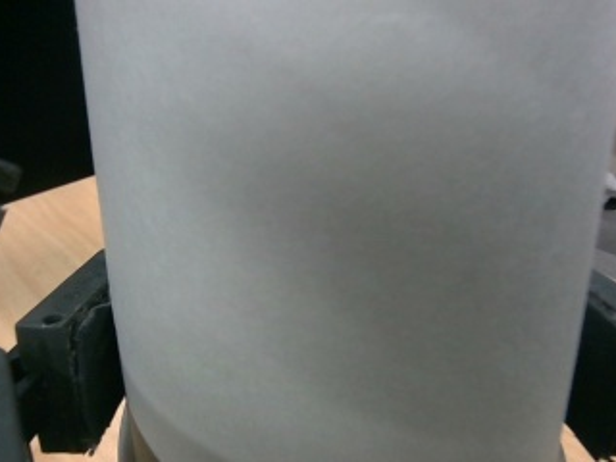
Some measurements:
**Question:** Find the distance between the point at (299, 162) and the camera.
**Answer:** Roughly 44 millimeters

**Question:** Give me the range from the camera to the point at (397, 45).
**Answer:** Roughly 40 millimeters

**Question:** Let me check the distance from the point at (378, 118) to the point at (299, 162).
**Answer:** Roughly 9 millimeters

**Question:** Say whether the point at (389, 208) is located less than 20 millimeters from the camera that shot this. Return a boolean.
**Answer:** False

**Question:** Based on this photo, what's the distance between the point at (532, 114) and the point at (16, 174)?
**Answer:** Roughly 427 millimeters

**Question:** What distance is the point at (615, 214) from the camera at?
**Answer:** Roughly 1660 millimeters

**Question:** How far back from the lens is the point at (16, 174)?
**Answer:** Roughly 360 millimeters

